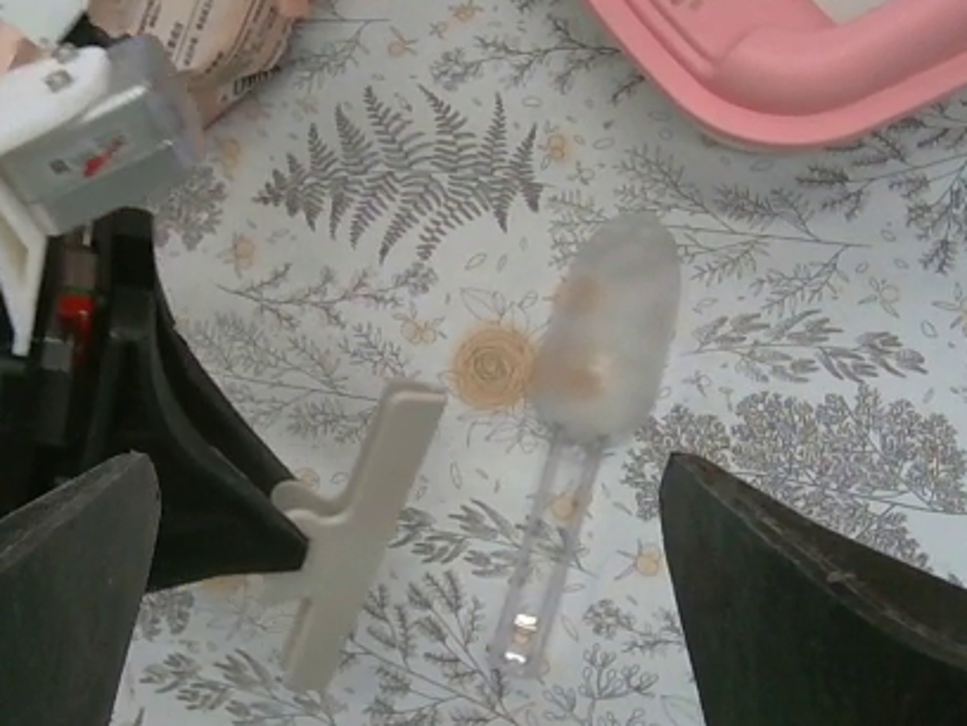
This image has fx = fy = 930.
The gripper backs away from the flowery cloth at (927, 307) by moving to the left.
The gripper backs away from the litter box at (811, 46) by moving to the left.
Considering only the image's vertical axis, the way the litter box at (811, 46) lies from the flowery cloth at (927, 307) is up.
